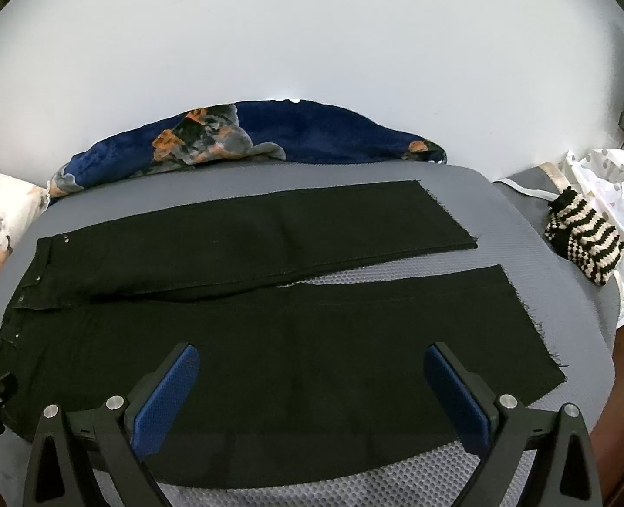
Of the two, the surface at <255, 245> and the surface at <236, 412>, which one is farther back? Answer: The surface at <255, 245>, it's more distant.
I want to know how far the surface at <529, 247> is from the camera. Answer: Roughly 14.4 inches.
How far back from the lens is the surface at <428, 129>? Answer: I'd estimate 23.2 inches.
I need to know which is nearer the camera, the surface at <222, 135> or the surface at <411, 423>. Answer: Pretty sure it's the surface at <411, 423>.
Taking depth into account, what's the distance between the surface at <428, 129> and the surface at <216, 130>? Answer: 19.8 inches
